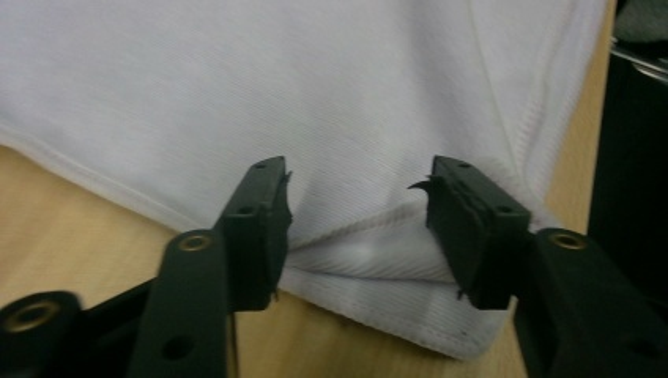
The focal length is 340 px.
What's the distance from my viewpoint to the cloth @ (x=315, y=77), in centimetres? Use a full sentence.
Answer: The camera sees the cloth @ (x=315, y=77) at a depth of 13.4 centimetres.
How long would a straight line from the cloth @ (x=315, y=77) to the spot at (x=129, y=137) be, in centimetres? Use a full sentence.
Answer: Between the cloth @ (x=315, y=77) and the spot at (x=129, y=137), the distance is 7.3 centimetres.
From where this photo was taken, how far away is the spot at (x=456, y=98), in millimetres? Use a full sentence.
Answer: From the lens, the spot at (x=456, y=98) is about 129 millimetres away.
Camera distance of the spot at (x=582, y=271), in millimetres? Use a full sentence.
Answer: Relative to the camera, the spot at (x=582, y=271) sits at a depth of 61 millimetres.
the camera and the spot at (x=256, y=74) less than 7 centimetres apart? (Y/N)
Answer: N
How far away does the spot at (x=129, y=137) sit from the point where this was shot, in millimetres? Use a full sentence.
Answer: The spot at (x=129, y=137) is at a depth of 125 millimetres.
